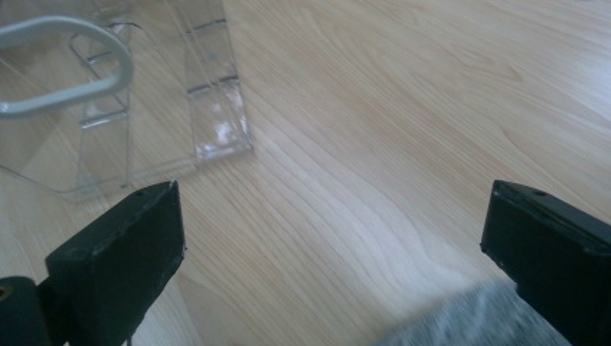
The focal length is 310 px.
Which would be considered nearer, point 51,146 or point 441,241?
point 441,241

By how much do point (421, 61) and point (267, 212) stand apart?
17.9 cm

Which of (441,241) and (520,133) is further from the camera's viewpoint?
(520,133)

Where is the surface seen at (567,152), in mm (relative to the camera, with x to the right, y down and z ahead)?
(179, -15, 211)

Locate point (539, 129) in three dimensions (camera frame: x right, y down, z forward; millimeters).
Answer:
(168, -32, 221)

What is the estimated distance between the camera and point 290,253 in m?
0.20

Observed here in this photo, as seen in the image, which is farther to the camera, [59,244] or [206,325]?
[59,244]

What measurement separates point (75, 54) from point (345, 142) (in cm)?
29.0

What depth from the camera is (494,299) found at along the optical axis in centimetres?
17.3

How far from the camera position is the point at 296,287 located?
0.627ft

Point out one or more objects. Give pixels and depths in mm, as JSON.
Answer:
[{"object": "grey cloth", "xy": [476, 320], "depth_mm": 169}]

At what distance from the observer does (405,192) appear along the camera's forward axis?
0.21 m

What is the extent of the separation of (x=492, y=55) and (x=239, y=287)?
0.870ft

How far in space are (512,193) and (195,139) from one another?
22.4 cm

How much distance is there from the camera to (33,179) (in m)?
0.25

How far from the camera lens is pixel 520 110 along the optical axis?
0.23 m

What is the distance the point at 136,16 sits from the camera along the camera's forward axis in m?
0.34

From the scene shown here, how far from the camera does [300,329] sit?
7.09 inches
